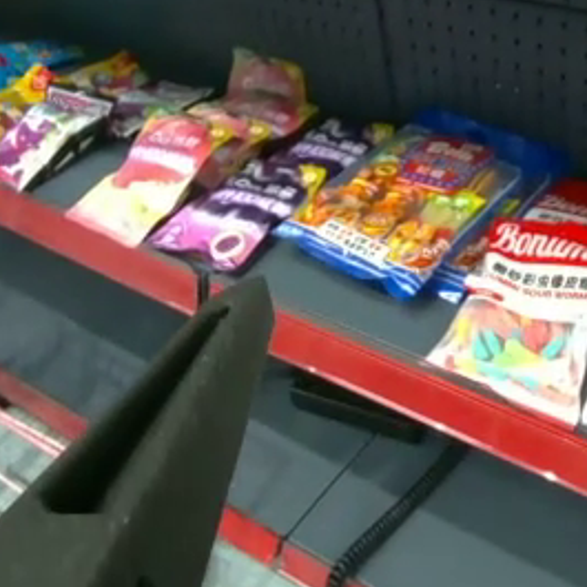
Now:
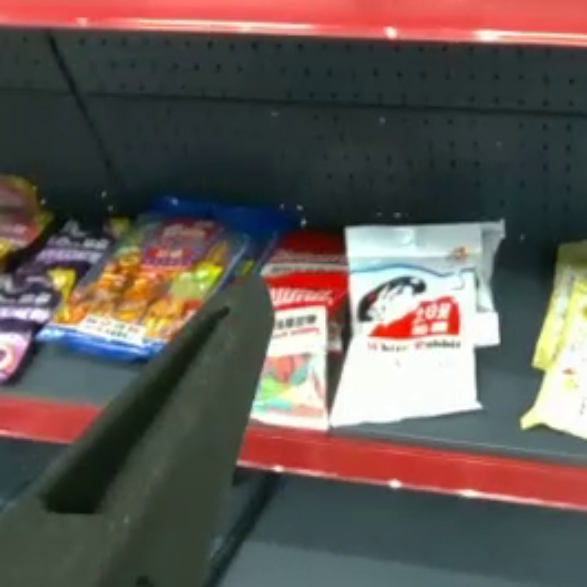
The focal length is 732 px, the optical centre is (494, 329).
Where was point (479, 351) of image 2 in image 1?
out of view
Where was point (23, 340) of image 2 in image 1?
[259, 231]
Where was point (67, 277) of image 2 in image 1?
[317, 175]
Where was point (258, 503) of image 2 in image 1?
[439, 472]
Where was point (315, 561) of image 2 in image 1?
[488, 555]
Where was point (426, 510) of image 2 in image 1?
out of view
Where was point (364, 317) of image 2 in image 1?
out of view
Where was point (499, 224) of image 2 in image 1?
out of view
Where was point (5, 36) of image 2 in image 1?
out of view
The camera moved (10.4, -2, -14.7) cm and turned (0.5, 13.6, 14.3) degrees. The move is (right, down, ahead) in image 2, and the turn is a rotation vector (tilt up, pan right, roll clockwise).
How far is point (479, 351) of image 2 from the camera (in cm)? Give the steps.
Same point in image 1: out of view, so can't triangulate
Depth by eye ≈ 73.3 cm
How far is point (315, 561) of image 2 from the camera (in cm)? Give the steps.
Same point in image 1: (488, 555)
Lens distortion: small
Corrected for the turn = (488, 555) rotated by (-0.5, -13.6, -14.3) degrees = (371, 583)
Shift in x = 371 − 315 = 56 px
Pixels from centre = 371 − 494 = -123 px
Depth = (focal length × move right − pixels from centre × move ahead) ÷ shift = (732 × 10.4 − (-123) × (-14.7)) ÷ 56 = (7612.8 − 1808.1) ÷ 56 = 5804.7 ÷ 56 = 103.7 cm
